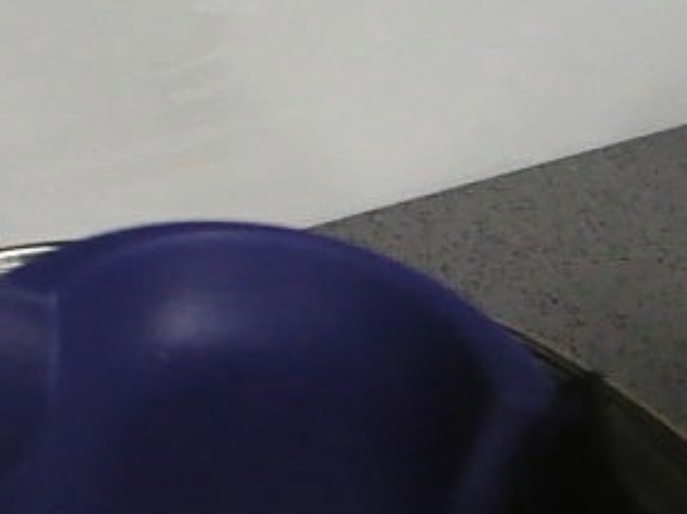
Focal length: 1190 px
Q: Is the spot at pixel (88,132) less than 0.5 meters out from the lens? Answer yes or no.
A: yes
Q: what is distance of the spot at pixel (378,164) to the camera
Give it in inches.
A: That's 18.6 inches.
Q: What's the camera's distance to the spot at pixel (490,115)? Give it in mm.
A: Depth: 488 millimeters.
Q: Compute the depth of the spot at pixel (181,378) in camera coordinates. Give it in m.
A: The spot at pixel (181,378) sits about 0.119 meters away.
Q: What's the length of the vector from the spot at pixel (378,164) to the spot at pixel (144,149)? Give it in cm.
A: Somewhere around 10.3 centimeters.
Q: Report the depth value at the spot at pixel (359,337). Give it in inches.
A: Around 4.8 inches.
